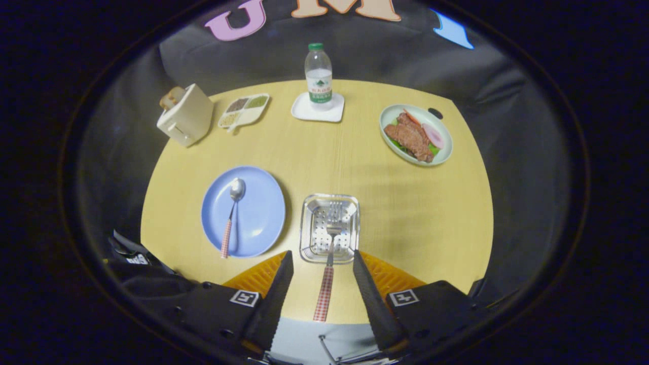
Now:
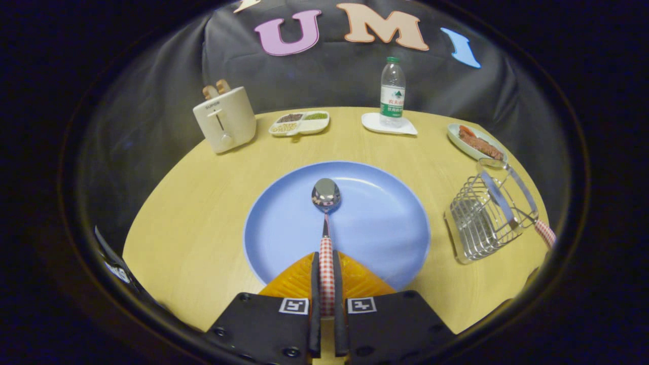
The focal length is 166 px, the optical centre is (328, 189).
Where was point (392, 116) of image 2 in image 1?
[318, 102]
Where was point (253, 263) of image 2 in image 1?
[209, 237]
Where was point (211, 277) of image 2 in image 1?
[194, 239]
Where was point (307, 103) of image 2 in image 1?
[260, 77]
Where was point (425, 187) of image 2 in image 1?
[312, 184]
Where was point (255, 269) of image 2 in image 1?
[208, 236]
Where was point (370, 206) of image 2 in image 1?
[263, 199]
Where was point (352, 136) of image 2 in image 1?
[277, 126]
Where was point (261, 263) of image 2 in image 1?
[211, 232]
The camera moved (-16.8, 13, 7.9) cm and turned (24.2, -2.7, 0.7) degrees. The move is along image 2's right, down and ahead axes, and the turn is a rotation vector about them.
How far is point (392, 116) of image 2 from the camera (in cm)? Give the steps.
Match in image 1: (318, 102)
Lens distortion: too large to triangulate
Depth ≈ 35.4 cm
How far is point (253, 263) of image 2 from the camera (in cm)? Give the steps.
Match in image 1: (209, 237)
Lens distortion: too large to triangulate
Depth ≈ 13.6 cm
